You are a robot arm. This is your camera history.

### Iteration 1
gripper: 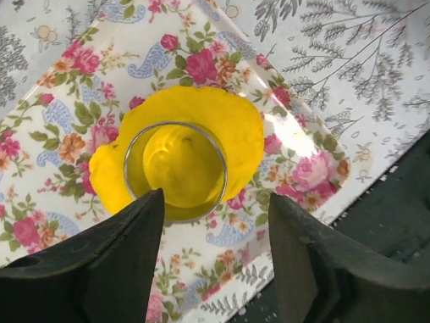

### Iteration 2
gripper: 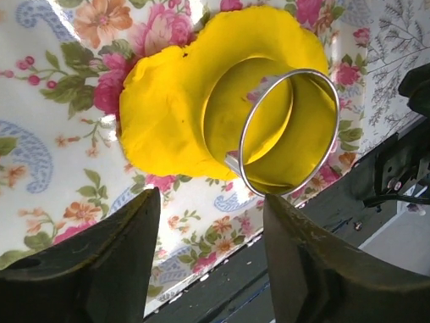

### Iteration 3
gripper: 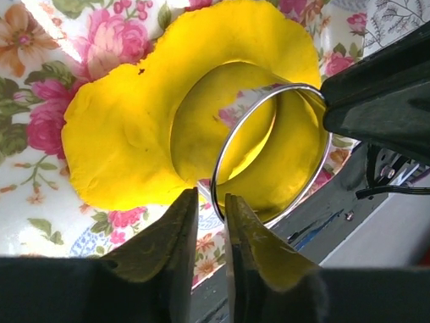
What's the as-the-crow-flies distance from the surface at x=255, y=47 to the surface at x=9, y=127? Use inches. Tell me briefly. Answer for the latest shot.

Around 4.1 inches, point to point.

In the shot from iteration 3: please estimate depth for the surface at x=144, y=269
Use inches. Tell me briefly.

Its depth is about 2.9 inches.

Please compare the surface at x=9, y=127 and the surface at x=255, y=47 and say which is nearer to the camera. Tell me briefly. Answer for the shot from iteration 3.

Pretty sure it's the surface at x=9, y=127.

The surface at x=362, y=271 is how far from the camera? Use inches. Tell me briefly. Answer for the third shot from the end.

The surface at x=362, y=271 sits about 2.7 inches away.

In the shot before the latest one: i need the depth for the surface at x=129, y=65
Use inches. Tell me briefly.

Roughly 6.6 inches.

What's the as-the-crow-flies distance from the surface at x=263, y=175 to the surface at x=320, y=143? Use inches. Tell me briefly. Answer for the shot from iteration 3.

I get 1.3 inches.

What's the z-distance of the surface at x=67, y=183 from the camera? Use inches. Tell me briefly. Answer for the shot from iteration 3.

5.8 inches or so.

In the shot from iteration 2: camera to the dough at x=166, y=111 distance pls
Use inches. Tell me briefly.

Its depth is about 7.1 inches.

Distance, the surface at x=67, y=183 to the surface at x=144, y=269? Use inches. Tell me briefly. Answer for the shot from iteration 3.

~3.5 inches

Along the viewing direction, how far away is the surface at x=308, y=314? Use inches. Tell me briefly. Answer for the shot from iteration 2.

Looks like 2.7 inches.

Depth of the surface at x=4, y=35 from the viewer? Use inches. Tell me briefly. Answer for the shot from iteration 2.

5.4 inches or so.

